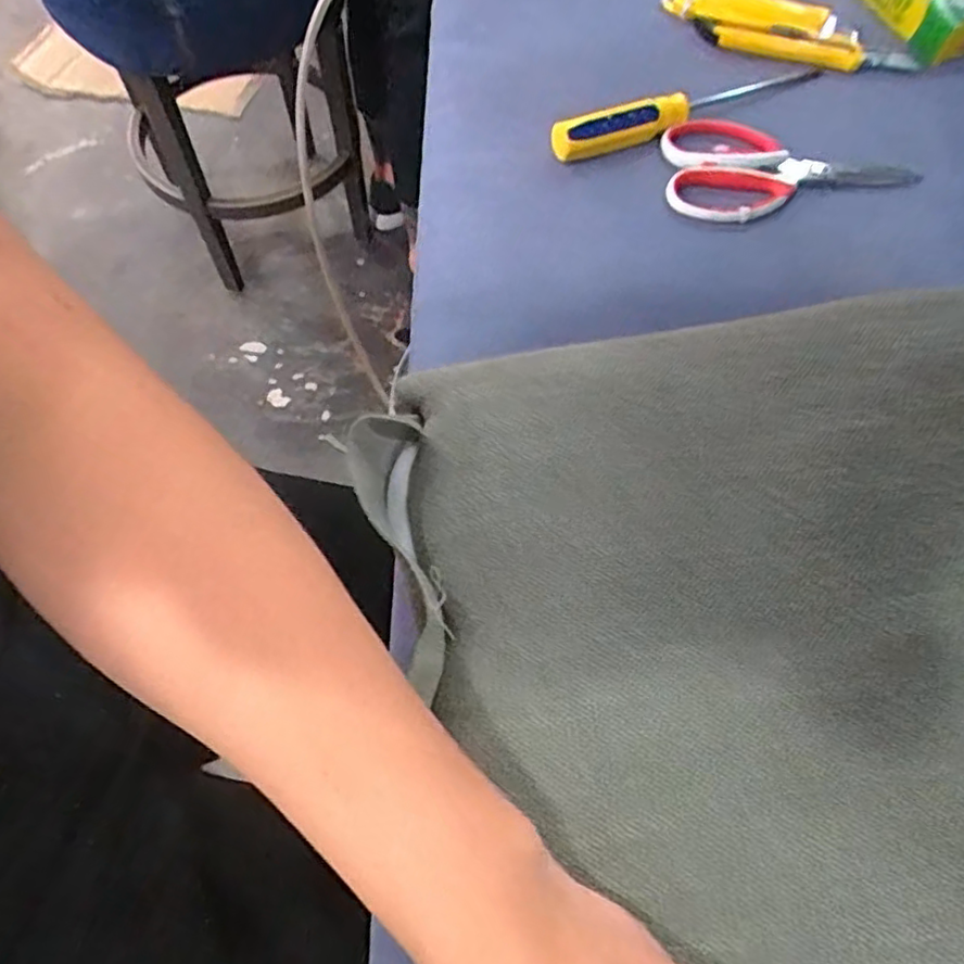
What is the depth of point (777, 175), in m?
0.51
